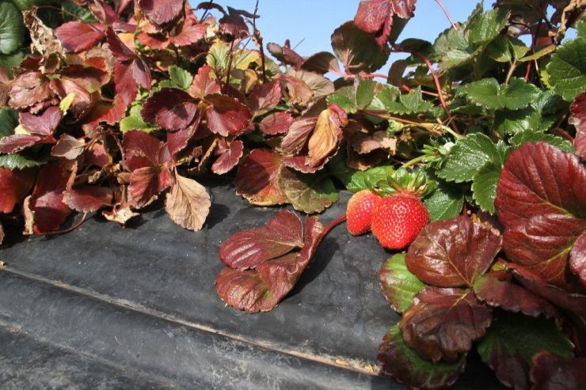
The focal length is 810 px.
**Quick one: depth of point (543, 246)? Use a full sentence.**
In this image, the depth of point (543, 246) is roughly 0.478m.

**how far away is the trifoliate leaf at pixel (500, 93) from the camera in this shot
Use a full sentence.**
The depth of the trifoliate leaf at pixel (500, 93) is 0.572m.

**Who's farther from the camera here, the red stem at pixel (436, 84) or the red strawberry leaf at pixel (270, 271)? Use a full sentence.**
Between the red stem at pixel (436, 84) and the red strawberry leaf at pixel (270, 271), the one lying at greater depth is the red stem.

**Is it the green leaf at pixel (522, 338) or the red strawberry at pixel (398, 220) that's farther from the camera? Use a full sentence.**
Of the green leaf at pixel (522, 338) and the red strawberry at pixel (398, 220), the more distant from the viewpoint is the red strawberry.

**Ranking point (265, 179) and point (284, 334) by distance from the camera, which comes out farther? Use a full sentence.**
Of point (265, 179) and point (284, 334), the more remote from the camera is point (265, 179).

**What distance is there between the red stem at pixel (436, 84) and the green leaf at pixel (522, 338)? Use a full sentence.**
Going straight from the red stem at pixel (436, 84) to the green leaf at pixel (522, 338) covers 0.233m.

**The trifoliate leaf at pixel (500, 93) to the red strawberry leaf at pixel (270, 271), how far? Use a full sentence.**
The trifoliate leaf at pixel (500, 93) and the red strawberry leaf at pixel (270, 271) are 0.205m apart.

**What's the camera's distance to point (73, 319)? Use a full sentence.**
From the viewpoint of this photo, point (73, 319) is 0.549m away.

